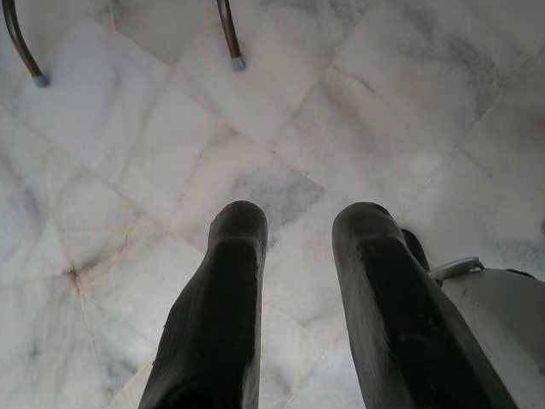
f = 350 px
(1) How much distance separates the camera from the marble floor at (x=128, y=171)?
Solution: 72 centimetres
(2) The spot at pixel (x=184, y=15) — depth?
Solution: 69 centimetres
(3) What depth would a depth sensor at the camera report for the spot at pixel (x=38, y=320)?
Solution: 78 centimetres
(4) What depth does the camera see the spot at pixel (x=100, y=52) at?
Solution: 74 centimetres
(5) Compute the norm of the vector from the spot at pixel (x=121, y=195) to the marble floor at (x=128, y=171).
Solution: 5 centimetres
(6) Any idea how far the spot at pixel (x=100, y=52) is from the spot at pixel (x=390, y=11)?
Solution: 59 centimetres
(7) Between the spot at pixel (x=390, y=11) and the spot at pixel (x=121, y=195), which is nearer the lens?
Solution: The spot at pixel (x=390, y=11)
